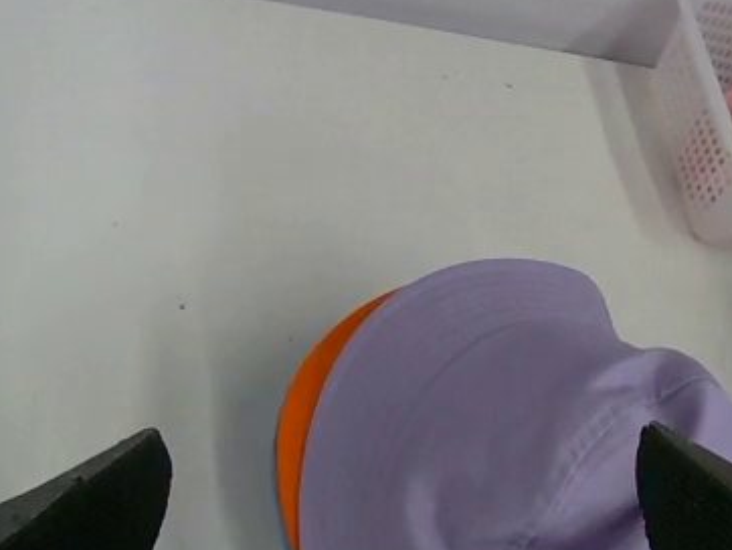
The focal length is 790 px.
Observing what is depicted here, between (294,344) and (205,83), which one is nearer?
(294,344)

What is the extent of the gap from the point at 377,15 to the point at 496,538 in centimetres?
55.4

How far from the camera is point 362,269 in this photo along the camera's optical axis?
0.586 m

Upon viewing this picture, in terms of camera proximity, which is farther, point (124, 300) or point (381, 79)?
point (381, 79)

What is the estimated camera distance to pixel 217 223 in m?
0.563

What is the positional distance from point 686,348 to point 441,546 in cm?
44.5

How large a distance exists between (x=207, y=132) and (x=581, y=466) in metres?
0.407

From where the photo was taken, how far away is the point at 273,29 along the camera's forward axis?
2.193 feet

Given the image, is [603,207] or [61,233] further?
[603,207]

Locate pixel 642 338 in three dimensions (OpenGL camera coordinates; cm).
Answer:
(23.1, -5.3, -65.3)

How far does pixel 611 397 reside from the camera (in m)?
0.293

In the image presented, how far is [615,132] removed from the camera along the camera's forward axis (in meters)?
0.769

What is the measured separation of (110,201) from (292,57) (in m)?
0.205

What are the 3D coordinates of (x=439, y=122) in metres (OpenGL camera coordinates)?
(0.063, 0.129, -0.688)

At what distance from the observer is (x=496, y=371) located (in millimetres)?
322

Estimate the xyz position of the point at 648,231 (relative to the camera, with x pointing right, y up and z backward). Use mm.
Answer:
(258, 40, -720)

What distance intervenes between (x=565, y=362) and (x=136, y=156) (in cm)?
36.7

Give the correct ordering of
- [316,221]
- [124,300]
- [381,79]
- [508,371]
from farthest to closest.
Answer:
[381,79]
[316,221]
[124,300]
[508,371]

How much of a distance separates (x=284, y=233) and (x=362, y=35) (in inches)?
8.74

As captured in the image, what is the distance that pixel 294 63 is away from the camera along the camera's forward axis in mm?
659

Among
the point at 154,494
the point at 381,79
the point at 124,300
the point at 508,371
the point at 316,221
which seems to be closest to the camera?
the point at 154,494

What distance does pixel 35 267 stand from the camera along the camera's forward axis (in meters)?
0.503

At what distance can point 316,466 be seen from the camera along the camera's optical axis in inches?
14.29
